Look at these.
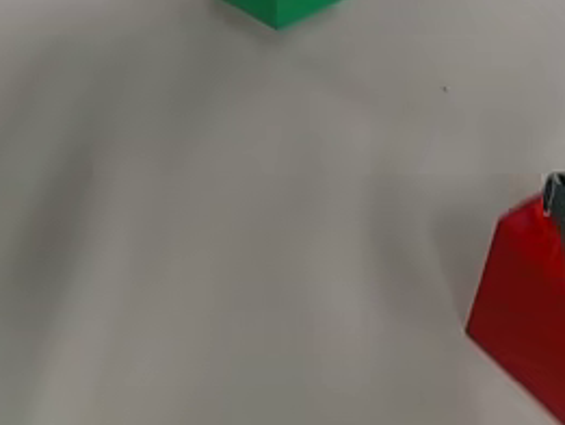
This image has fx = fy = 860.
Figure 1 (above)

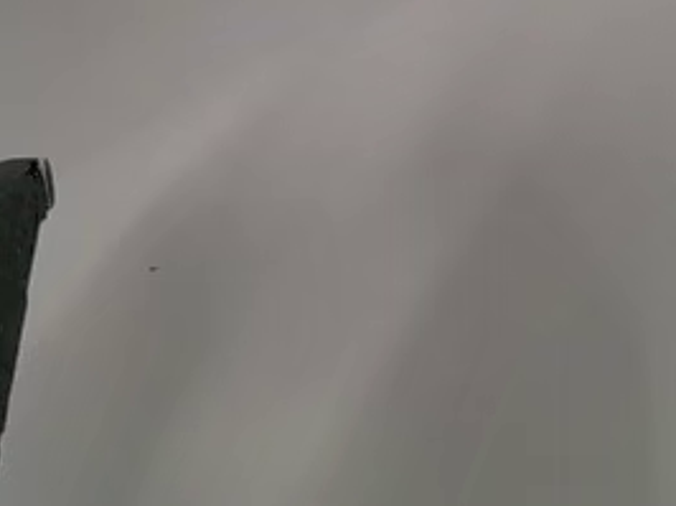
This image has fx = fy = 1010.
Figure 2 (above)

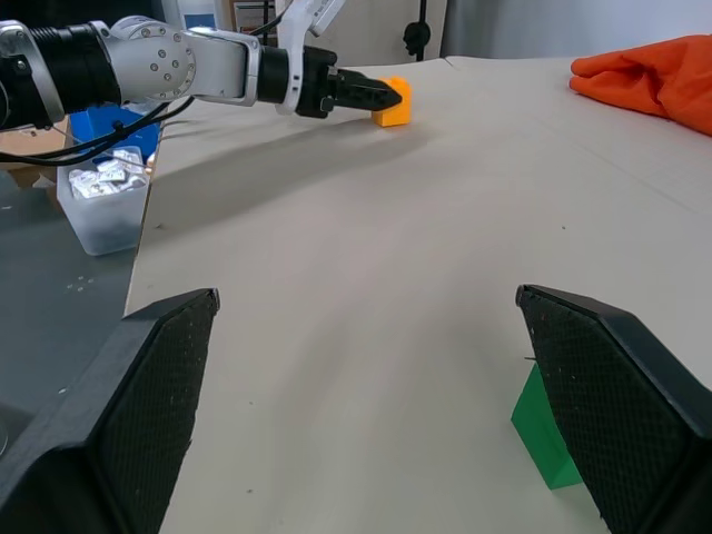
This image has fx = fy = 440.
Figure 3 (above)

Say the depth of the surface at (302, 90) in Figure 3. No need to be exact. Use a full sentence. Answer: The camera's distance to the surface at (302, 90) in Figure 3 comes out to 40 centimetres.
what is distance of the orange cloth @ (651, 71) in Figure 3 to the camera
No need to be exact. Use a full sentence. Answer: The depth of the orange cloth @ (651, 71) in Figure 3 is 52 centimetres.
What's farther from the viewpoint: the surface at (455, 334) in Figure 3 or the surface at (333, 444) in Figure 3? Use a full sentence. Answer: For the surface at (455, 334) in Figure 3 versus the surface at (333, 444) in Figure 3, the deeper object is the surface at (455, 334) in Figure 3.
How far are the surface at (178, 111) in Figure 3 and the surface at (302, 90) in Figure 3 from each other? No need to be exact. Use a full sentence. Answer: From the surface at (178, 111) in Figure 3 to the surface at (302, 90) in Figure 3 it is 16 centimetres.
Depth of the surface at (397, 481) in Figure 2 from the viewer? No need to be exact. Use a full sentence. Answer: The surface at (397, 481) in Figure 2 is at a depth of 12 centimetres.
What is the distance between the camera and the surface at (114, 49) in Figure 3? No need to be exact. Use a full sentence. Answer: The camera is separated from the surface at (114, 49) in Figure 3 by 31 centimetres.
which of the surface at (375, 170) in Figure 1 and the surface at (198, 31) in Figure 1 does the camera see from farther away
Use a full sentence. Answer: For the surface at (375, 170) in Figure 1 versus the surface at (198, 31) in Figure 1, the deeper object is the surface at (198, 31) in Figure 1.
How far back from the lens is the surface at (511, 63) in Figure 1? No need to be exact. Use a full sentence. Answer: Seen from the camera, the surface at (511, 63) in Figure 1 lies at a depth of 26 centimetres.
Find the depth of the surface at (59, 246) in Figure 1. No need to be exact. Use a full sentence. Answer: The estimated depth of the surface at (59, 246) in Figure 1 from the camera is 21 centimetres.
